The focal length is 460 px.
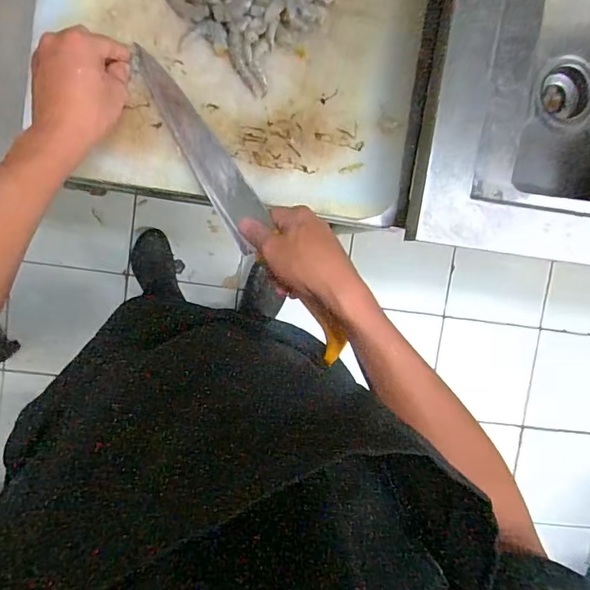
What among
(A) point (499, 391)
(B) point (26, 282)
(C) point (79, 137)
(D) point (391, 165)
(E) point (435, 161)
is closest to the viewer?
(C) point (79, 137)

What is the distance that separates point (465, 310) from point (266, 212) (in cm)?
135.0

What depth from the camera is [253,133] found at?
50.1 cm

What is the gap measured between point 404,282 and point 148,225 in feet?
2.924

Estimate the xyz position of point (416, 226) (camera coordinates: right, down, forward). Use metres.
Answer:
(0.124, -0.070, 0.472)

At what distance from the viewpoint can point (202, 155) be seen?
0.478 meters

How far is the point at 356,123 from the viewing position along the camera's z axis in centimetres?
50.8

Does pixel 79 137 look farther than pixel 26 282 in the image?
No

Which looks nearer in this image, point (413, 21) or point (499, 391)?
point (413, 21)

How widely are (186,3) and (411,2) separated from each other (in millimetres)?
238

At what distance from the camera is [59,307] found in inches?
51.62

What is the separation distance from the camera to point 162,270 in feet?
4.322

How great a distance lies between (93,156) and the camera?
467mm

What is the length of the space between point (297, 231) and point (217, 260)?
0.931 m

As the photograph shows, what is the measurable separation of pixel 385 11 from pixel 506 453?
1.516 meters

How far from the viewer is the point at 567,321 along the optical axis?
153.5 centimetres

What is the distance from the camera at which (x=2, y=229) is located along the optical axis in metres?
0.329

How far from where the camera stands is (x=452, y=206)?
466 mm

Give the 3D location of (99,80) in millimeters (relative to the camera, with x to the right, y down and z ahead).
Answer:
(-169, -185, 401)

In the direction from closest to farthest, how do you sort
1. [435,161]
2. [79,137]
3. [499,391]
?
[79,137]
[435,161]
[499,391]

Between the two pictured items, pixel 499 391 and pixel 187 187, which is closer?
pixel 187 187

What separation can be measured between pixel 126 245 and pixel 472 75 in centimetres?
107.1

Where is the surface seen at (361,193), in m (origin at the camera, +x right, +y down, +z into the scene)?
(0.074, -0.113, 0.513)
